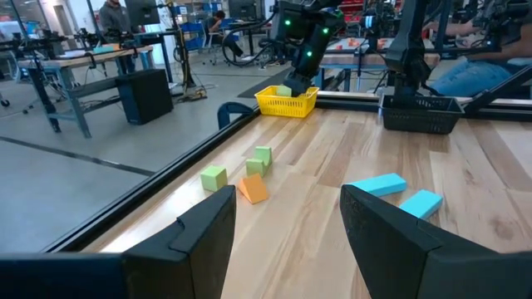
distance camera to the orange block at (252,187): 402 millimeters
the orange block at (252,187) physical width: 35 millimeters
